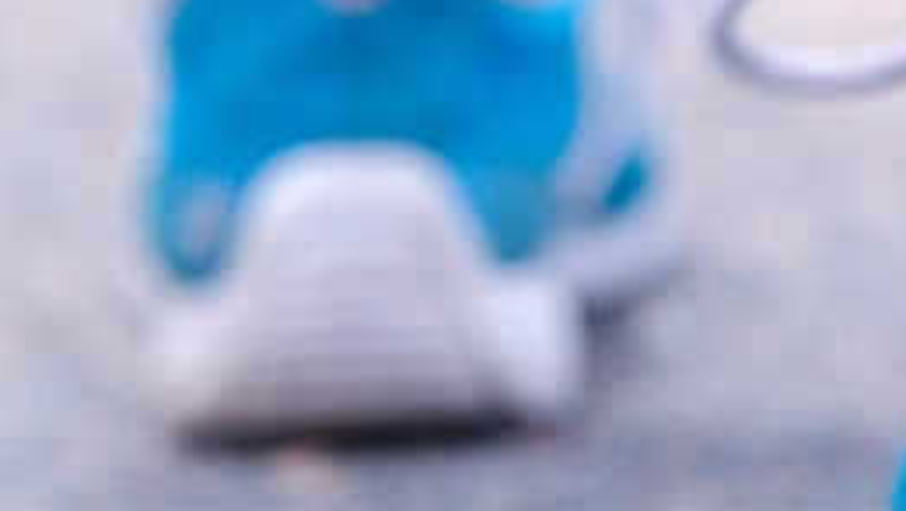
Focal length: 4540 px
### How far is the blue mesh upper near <355, 75> from me, looking through this camera (millimetres)?
The camera is separated from the blue mesh upper near <355, 75> by 829 mm.

### Quick one: depth of the blue running shoe near <407, 148> (millimetres)?
The range from the camera to the blue running shoe near <407, 148> is 830 mm.

